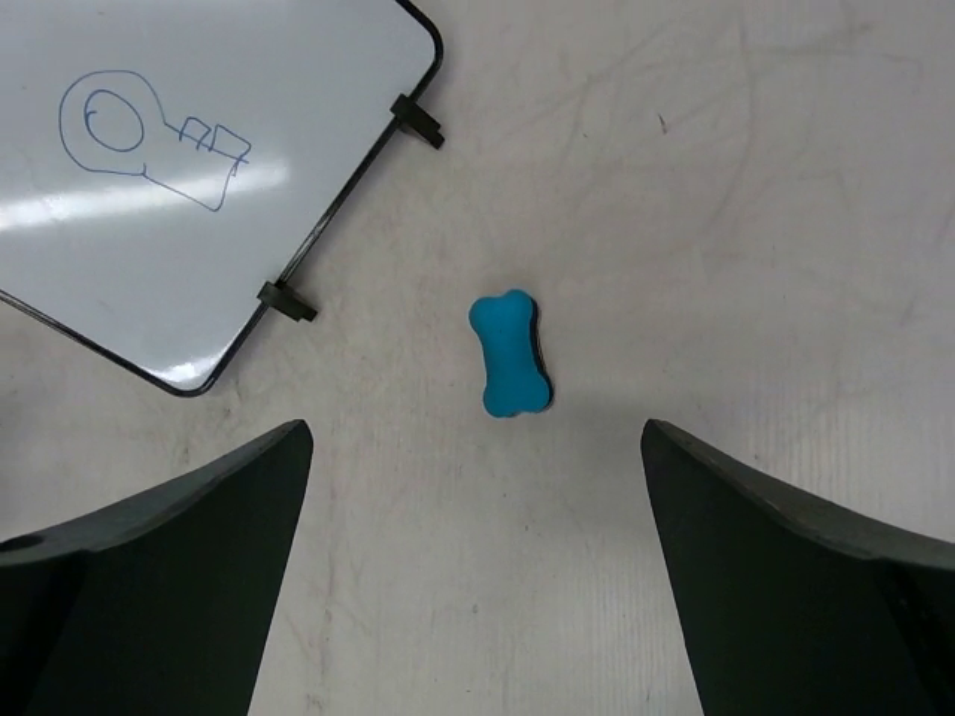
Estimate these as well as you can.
Query: Pulling the doodle toward the side edge of the photo it's closest to: right or left?
Result: left
Query: Would turning the camera right reduce the error in centring the whiteboard near (184, 137)?
Result: no
Query: For a loop over y counting up from 0 in top-left-origin pixel coordinates, which is reached first, the blue bone-shaped eraser or the doodle?
Result: the doodle
Query: If I drag the blue bone-shaped eraser straight toward the doodle, which way does it move in the image, right or left?
Result: left
Query: Which side edge, right or left, would the whiteboard near (184, 137) leave the frame through if it took the longest horizontal path out?
Result: right
